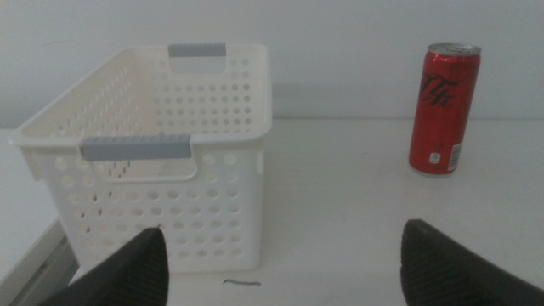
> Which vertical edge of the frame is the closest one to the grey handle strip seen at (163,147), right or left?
left
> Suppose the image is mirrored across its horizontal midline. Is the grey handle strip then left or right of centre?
left
